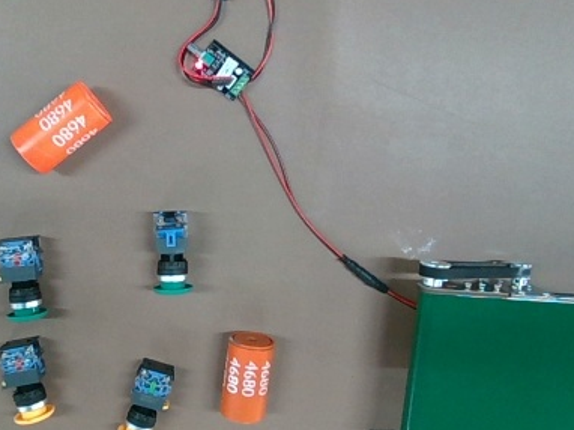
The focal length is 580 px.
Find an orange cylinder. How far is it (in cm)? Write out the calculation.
Location: (250, 358)
Edges: (242, 421), (253, 333)
Size in pixels = sqrt((253 - 242)^2 + (421 - 333)^2) = 89 px
Actual size ≈ 8.5 cm
Depth = focal length * actual size / size in pixels = 580 * 8.5 / 89 = 55.4 cm
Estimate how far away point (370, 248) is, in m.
0.591
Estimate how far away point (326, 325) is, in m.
0.601
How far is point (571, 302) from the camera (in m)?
0.542
